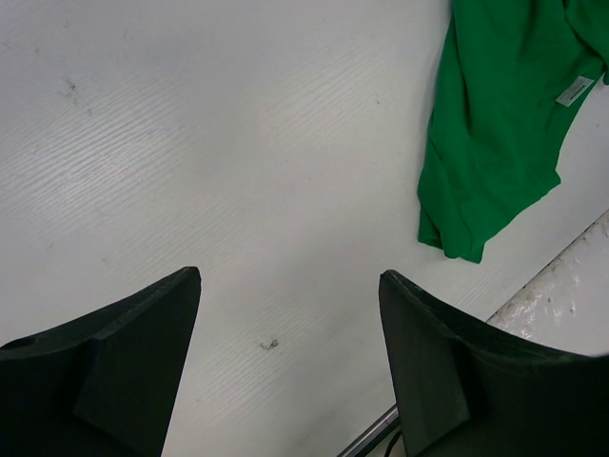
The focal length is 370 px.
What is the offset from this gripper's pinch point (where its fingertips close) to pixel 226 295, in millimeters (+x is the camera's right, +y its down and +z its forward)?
(-60, 38, 185)

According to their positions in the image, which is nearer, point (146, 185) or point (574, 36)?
point (146, 185)

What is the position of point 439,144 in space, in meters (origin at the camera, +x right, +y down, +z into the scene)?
(0.132, -0.086, 0.353)

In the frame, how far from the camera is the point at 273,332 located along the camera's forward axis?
13.68 inches

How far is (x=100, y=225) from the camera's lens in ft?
1.00

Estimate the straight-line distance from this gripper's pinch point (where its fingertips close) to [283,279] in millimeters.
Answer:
198

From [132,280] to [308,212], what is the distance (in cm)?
16.4

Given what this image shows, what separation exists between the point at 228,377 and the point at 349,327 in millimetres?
124

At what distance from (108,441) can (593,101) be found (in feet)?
1.78

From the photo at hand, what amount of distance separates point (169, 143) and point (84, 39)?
0.331 feet

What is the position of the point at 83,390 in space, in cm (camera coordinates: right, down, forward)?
(-4.2, 3.0, 7.2)

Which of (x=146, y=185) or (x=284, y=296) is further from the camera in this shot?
(x=284, y=296)

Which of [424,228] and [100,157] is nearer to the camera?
[100,157]

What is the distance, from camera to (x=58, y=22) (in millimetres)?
285

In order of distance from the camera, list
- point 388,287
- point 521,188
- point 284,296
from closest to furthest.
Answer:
point 388,287
point 284,296
point 521,188

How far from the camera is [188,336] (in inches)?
5.43

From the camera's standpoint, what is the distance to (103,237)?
0.30 m

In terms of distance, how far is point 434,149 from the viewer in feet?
1.17

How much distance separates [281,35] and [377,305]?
0.878 ft

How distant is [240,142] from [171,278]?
220mm

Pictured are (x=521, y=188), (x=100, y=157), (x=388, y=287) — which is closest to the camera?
(x=388, y=287)

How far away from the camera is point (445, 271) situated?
38.7 cm

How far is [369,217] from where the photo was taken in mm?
362

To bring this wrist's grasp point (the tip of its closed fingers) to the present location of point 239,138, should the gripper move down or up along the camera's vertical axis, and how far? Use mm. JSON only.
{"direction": "up", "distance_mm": 101}

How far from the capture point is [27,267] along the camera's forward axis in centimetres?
29.3

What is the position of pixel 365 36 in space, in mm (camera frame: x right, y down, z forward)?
(62, -186, 347)

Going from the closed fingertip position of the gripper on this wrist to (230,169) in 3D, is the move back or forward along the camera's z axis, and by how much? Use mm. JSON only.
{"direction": "forward", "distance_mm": 177}
